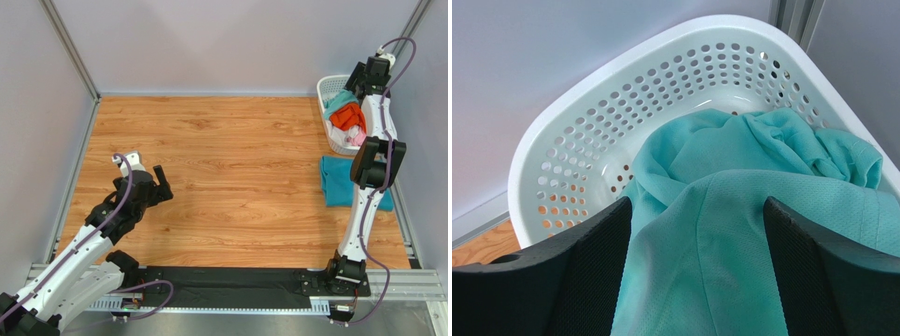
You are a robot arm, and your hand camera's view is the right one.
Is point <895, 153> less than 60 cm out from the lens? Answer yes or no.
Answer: Yes
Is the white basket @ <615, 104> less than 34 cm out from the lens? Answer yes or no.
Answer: Yes
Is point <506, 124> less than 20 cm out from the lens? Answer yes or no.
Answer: No
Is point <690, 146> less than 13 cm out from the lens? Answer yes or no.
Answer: No
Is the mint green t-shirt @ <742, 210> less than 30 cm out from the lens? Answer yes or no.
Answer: Yes
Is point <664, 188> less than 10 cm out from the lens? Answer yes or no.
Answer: No
